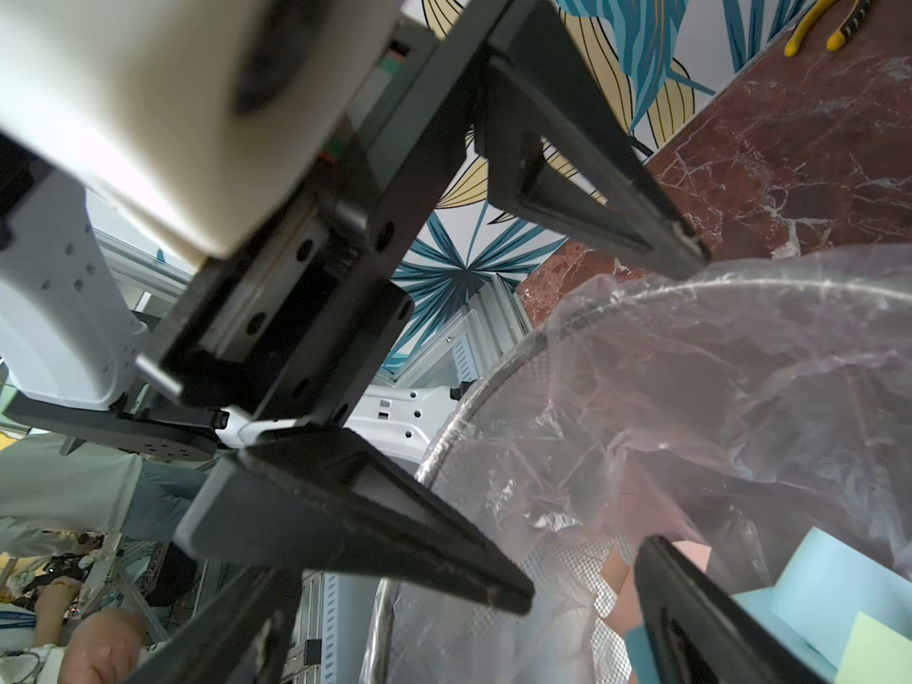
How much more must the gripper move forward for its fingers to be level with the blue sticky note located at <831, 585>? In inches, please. around 2.4 inches
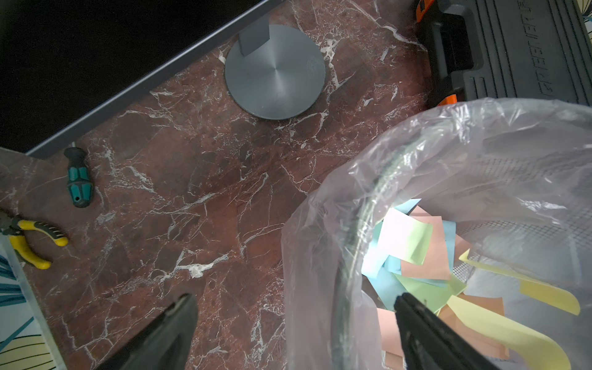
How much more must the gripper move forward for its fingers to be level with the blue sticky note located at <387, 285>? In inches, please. around 4.8 inches
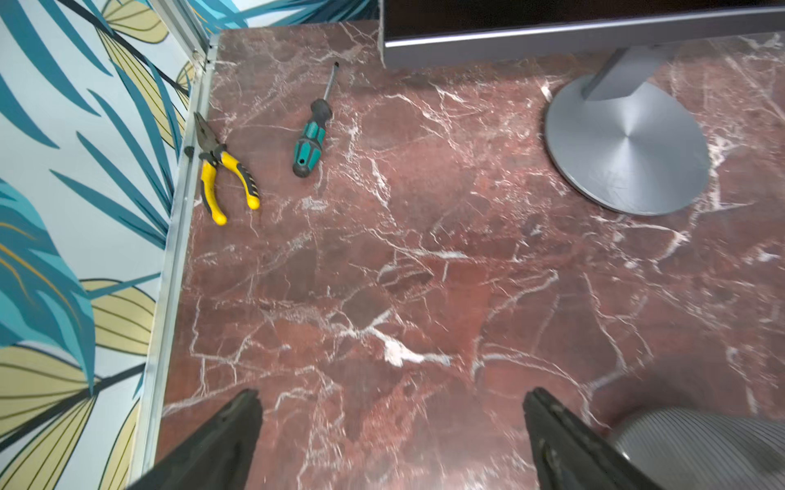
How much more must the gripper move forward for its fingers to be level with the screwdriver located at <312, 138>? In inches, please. around 10.9 inches
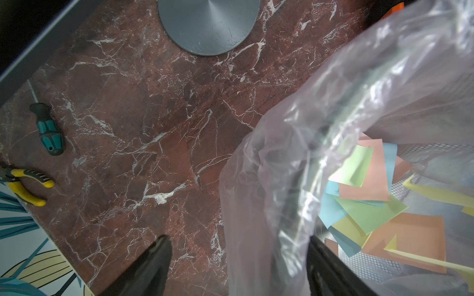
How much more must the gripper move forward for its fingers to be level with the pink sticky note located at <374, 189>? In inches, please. around 3.8 inches
